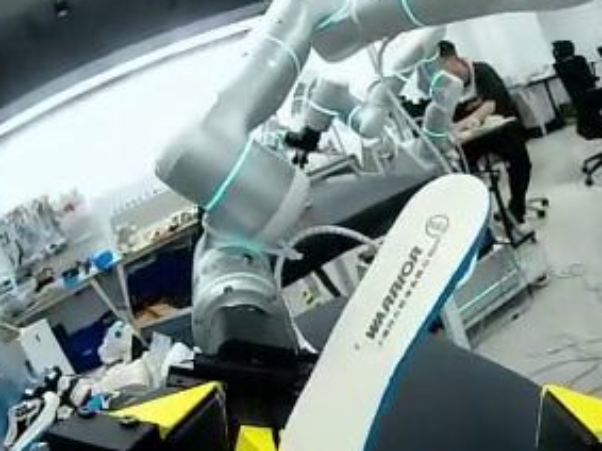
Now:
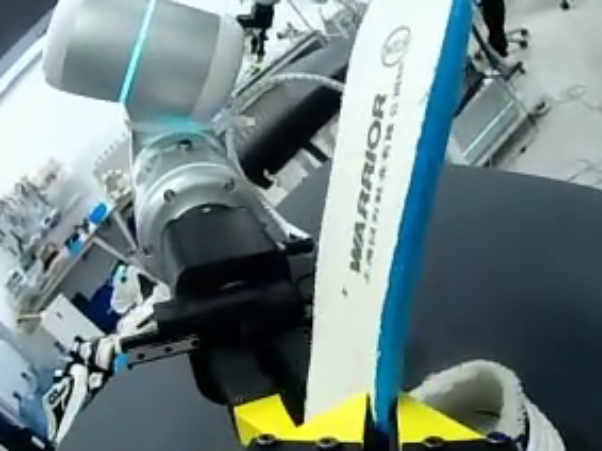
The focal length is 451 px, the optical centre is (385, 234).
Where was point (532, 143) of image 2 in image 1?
[525, 312]
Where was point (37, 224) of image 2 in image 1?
[42, 245]
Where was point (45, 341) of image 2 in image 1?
[17, 356]
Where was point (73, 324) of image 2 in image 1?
[48, 352]
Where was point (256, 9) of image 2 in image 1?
[305, 131]
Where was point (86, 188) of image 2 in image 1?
[99, 231]
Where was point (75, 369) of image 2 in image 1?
[48, 395]
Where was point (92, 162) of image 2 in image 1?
[111, 209]
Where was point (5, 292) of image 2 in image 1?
out of view
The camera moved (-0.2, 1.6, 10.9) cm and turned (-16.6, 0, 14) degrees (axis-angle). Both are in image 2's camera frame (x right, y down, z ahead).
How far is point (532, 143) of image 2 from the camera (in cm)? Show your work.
In image 1: (525, 312)
Lens distortion: too large to triangulate
Depth ≈ 185.7 cm
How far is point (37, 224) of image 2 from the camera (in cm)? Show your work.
In image 1: (42, 245)
Lens distortion: too large to triangulate
Depth ≈ 364.5 cm
